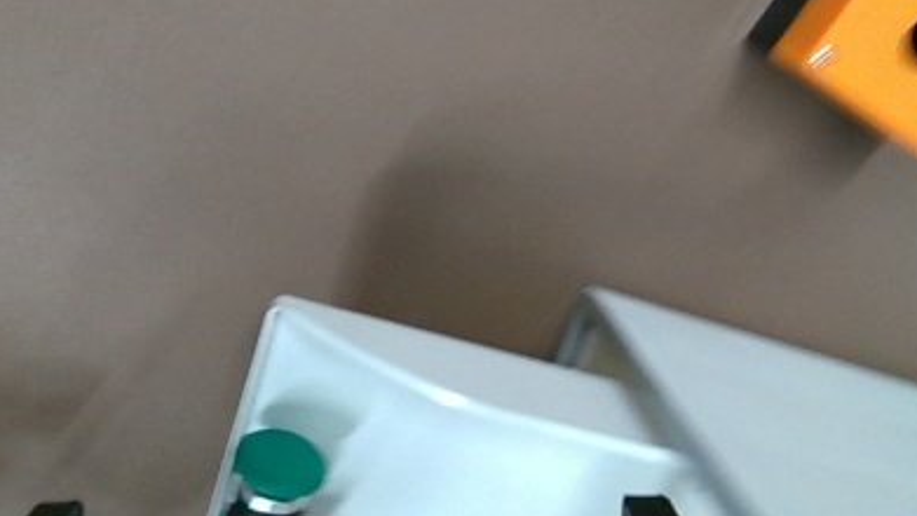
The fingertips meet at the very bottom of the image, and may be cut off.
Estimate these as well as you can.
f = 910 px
Question: What direction, left or right, puts the gripper in line with the green button?
Answer: left

Question: How far do the fingertips need to slide left or right to match up with the orange box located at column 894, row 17? Report lengths in centimeters.
Answer: right: 20.6

Question: Which direction, up or down in its own view, must the hand go to point right at the orange box?
Answer: up

Question: How much more forward travel do the fingers need to be level with the green button? Report lengths in centimeters.
Answer: 18.0

Question: Approach-axis distance from fingertips to the orange box, please. Report lengths in centimeters.
Answer: 20.9

